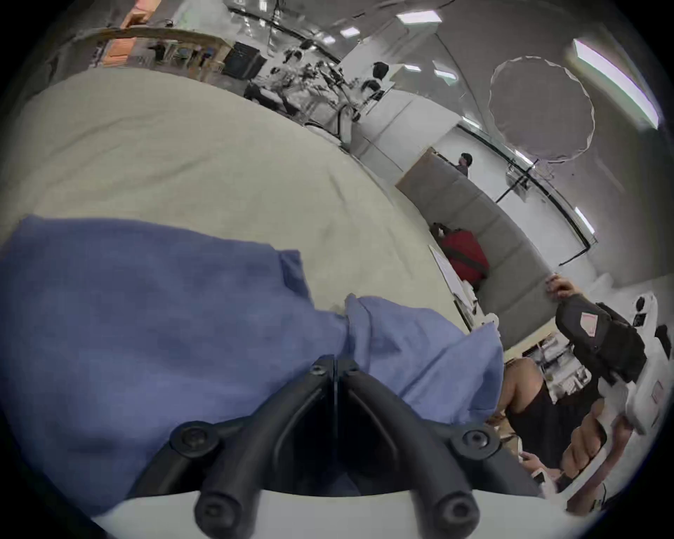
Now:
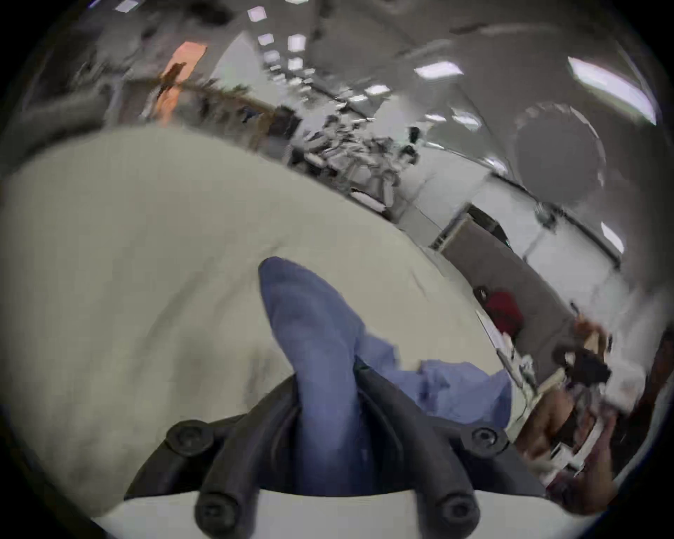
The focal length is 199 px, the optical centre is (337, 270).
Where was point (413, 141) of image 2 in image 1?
[378, 77]
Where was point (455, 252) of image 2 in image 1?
[411, 184]
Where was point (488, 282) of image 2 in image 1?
[447, 221]
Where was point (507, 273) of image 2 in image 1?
[470, 210]
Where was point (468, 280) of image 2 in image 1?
[423, 215]
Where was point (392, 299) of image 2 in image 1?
[263, 187]
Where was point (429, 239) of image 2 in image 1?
[390, 179]
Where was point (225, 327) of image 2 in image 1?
out of view
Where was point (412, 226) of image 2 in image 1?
[371, 167]
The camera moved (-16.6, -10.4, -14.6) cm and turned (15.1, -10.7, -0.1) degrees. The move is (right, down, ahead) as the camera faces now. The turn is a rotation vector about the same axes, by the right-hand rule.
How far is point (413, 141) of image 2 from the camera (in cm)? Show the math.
Match in image 1: (378, 77)
Lens distortion: too large to triangulate
Estimated depth ~ 217.5 cm
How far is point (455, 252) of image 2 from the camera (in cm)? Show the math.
Match in image 1: (411, 184)
Lens distortion: too large to triangulate
Estimated depth ~ 123.5 cm
